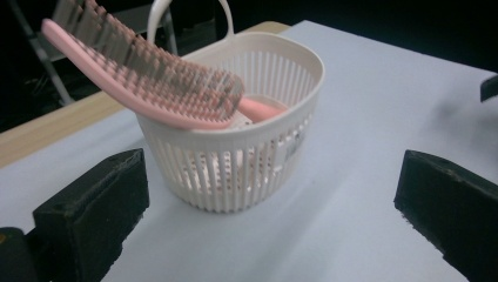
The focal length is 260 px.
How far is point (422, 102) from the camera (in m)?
0.355
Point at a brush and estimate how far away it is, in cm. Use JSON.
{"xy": [183, 93], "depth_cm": 14.2}
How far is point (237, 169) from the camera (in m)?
0.186
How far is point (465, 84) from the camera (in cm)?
39.2
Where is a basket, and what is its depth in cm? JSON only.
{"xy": [226, 167], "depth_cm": 18.8}
